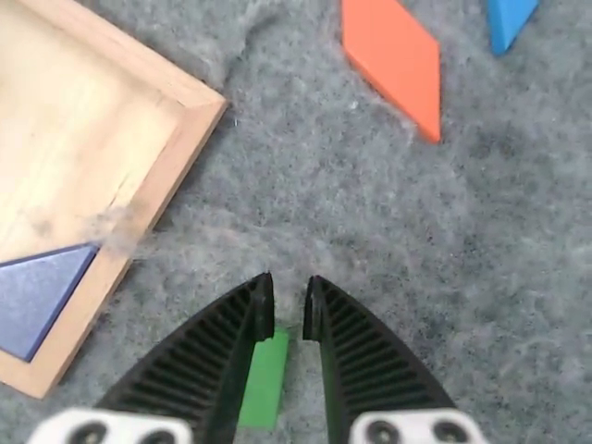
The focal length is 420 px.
Input: depth of the orange parallelogram at (393, 55)
Use inches.
Output: 6.0
Input: What's the depth to the square wooden tray at (185, 129)? Use inches.
Output: 5.7
Input: I want to know how far the spot at (487, 203) is from the camera. Use inches.
Output: 6.6
Input: Looking at this photo, what's the depth of the light blue triangle at (509, 18)? Use inches.
Output: 6.2
